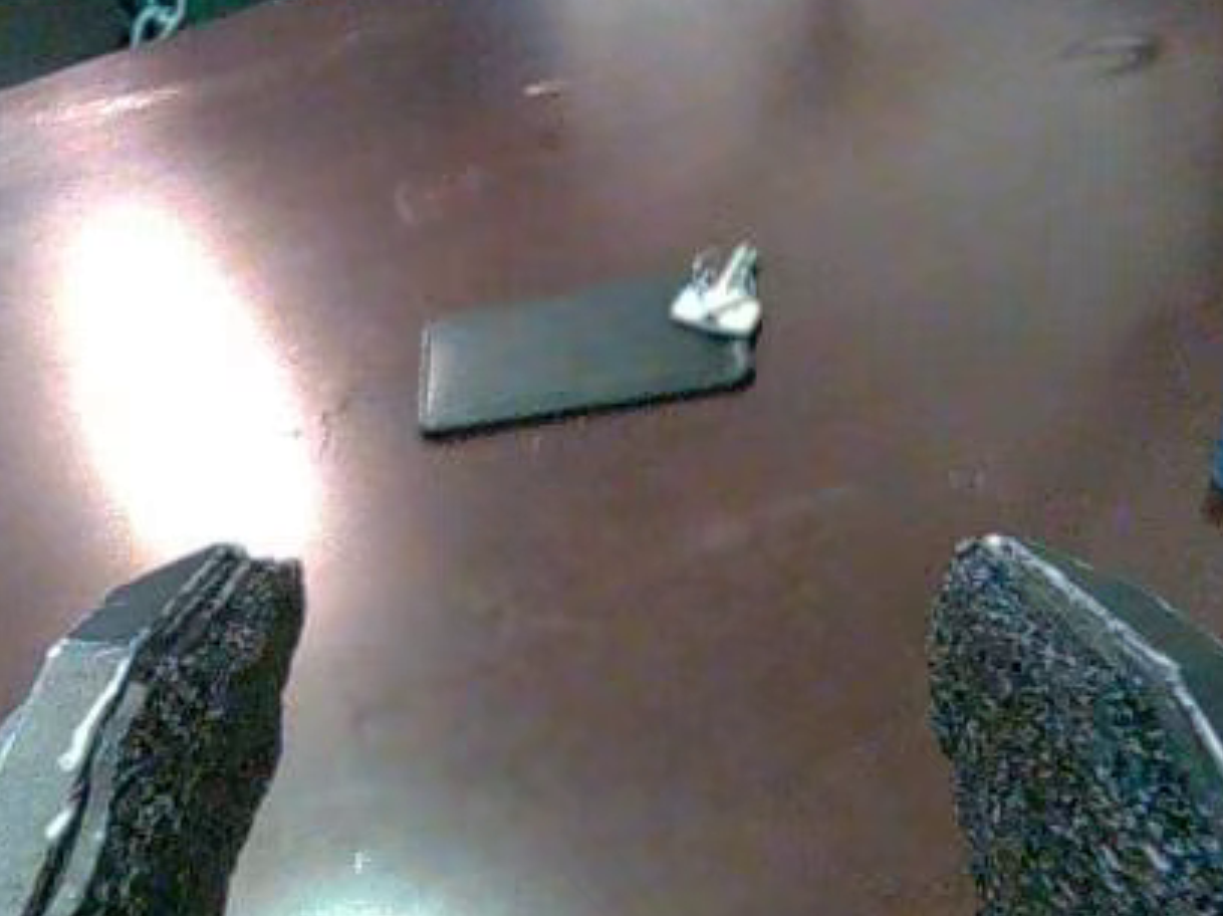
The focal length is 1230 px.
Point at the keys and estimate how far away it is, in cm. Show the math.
Position in the image: (721, 290)
Endpoints: (679, 293), (757, 293)
Size in the image = 757 − 679 = 78 px
True size ≈ 2.5 cm
Distance = focal length × true size / size in the image = 1230 × 2.5 / 78 = 39.4 cm
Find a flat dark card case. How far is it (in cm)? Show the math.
Position in the image: (579, 354)
Endpoints: (419, 377), (692, 331)
Size in the image = √((692 − 419)² + (377 − 331)²) = 277 px
True size ≈ 8.8 cm
Distance = focal length × true size / size in the image = 1230 × 8.8 / 277 = 39.1 cm
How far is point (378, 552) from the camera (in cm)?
33.9
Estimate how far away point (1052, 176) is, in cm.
41.3
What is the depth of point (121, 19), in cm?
104.4
